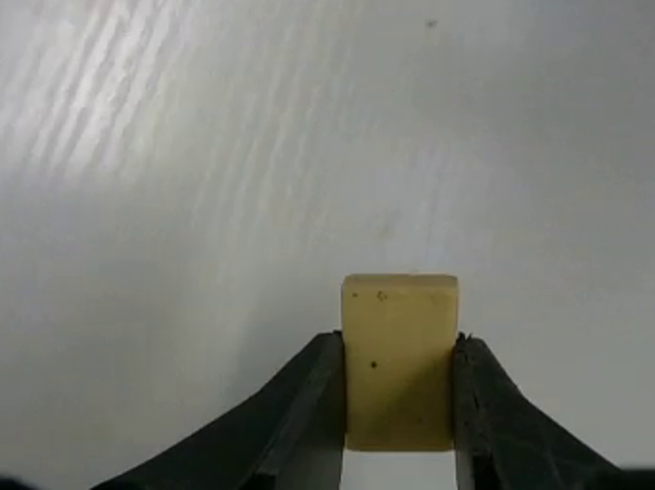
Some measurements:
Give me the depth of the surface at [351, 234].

21.5cm

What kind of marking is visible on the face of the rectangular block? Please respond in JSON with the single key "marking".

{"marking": "small dark specks"}

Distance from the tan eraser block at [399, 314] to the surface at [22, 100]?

10.9cm

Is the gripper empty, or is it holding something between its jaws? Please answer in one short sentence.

The gripper is holding a block between its jaws.

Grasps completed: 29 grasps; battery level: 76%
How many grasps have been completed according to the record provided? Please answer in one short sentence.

A total of 29 grasps have been completed.

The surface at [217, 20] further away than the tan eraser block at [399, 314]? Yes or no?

yes

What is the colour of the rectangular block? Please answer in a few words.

Yellowish tan

